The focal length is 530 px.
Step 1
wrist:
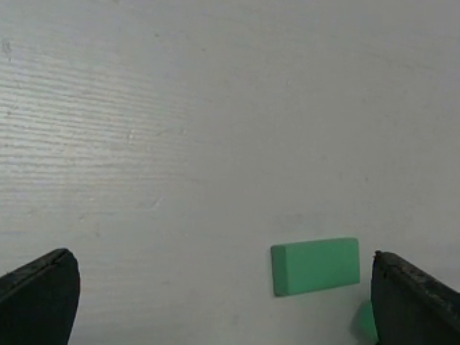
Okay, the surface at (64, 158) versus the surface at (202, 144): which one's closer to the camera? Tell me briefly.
The surface at (64, 158), I think.
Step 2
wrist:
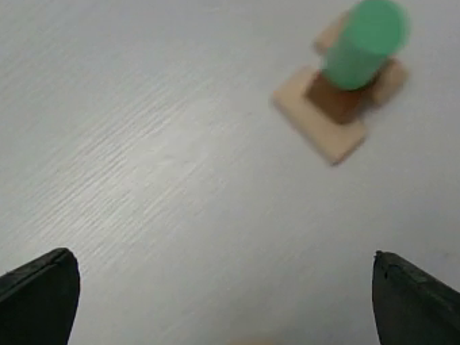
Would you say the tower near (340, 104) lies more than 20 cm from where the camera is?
Yep.
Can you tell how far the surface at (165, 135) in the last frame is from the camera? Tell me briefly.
That's 35.1 cm.
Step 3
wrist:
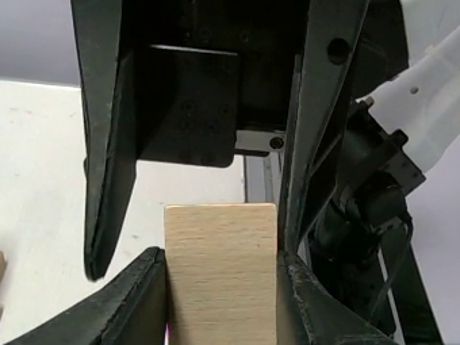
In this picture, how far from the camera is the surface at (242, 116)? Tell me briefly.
Around 21.6 cm.
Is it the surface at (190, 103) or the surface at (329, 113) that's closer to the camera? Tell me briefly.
The surface at (329, 113) is nearer the lens.
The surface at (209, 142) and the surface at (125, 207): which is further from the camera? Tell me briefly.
I'd go with the surface at (209, 142).
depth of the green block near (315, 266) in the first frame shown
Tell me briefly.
Its depth is about 32.6 cm.
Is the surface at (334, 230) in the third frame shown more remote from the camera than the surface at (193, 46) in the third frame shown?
Yep.
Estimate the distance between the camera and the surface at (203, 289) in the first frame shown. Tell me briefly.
About 30.1 cm from the camera.
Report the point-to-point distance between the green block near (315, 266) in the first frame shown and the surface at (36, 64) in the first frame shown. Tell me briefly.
The distance is about 19.5 cm.
